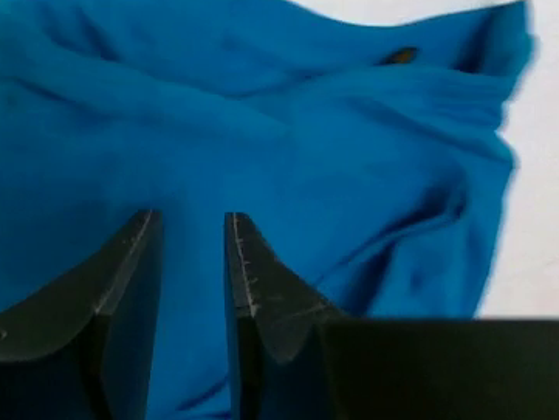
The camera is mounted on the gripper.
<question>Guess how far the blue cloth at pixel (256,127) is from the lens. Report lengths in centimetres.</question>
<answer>~19.9 cm.</answer>
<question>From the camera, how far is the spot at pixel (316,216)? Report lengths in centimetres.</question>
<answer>~22.5 cm.</answer>
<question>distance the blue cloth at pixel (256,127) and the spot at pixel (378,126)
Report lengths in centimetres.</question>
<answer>~5.2 cm.</answer>
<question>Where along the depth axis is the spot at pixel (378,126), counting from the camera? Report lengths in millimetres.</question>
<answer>~227 mm.</answer>
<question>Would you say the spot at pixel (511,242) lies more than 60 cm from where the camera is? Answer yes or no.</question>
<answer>No.</answer>
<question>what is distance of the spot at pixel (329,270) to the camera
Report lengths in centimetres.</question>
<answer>~23.4 cm.</answer>
